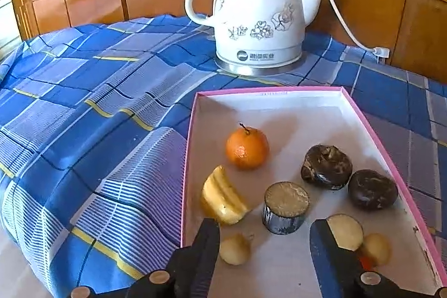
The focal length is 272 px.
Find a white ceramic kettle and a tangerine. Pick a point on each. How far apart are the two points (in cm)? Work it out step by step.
White ceramic kettle: at (259, 19), depth ≈ 34.8 cm
Tangerine: at (246, 148), depth ≈ 24.4 cm
Gap in the image plane ≈ 18.4 cm
Depth gap = 34.8 − 24.4 = 10.4 cm
Total distance = √(gap in the image plane² + depth gap²) = √(18.4² + 10.4²) = 21.1 cm
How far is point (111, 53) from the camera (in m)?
0.490
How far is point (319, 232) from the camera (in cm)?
10.0
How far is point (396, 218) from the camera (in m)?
0.218
